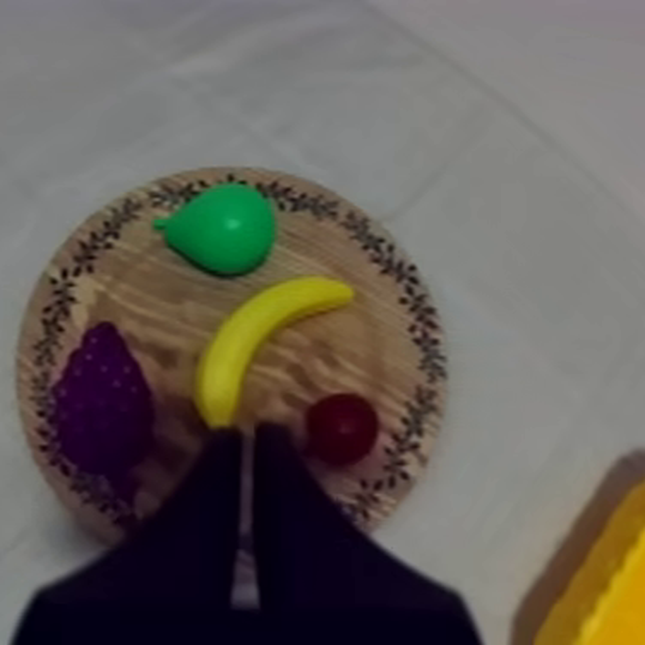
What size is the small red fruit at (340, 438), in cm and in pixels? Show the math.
True size: about 4.9 cm
Edge pixels: (339, 467), (343, 394)
Size in pixels = sqrt((343 - 339)^2 + (467 - 394)^2) = 73 px
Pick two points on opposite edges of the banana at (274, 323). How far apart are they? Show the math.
True size: about 12.3 cm
Edge pixels: (196, 404), (320, 277)
Size in pixels = sqrt((320 - 196)^2 + (404 - 277)^2) = 177 px
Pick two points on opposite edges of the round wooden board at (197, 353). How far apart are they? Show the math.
True size: about 30.7 cm
Edge pixels: (18, 363), (443, 340)
Size in pixels = sqrt((443 - 18)^2 + (363 - 340)^2) = 426 px
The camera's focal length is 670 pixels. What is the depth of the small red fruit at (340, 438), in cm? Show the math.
Depth = focal length * true size / size in pixels = 670 * 4.9 / 73 = 45.0 cm
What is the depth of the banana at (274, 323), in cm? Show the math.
Depth = focal length * true size / size in pixels = 670 * 12.3 / 177 = 46.6 cm
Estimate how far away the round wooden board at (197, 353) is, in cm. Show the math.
Depth = focal length * true size / size in pixels = 670 * 30.7 / 426 = 48.3 cm
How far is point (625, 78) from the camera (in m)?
0.49
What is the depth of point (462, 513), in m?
0.45
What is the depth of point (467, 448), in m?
0.47
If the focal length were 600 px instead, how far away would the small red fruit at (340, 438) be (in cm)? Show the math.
Depth = focal length * true size / size in pixels = 600 * 4.9 / 73 = 40.3 cm
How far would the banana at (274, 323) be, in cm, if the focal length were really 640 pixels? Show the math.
Depth = focal length * true size / size in pixels = 640 * 12.3 / 177 = 44.5 cm
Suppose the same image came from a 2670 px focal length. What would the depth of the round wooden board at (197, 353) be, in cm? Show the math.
Depth = focal length * true size / size in pixels = 2670 * 30.7 / 426 = 192.4 cm
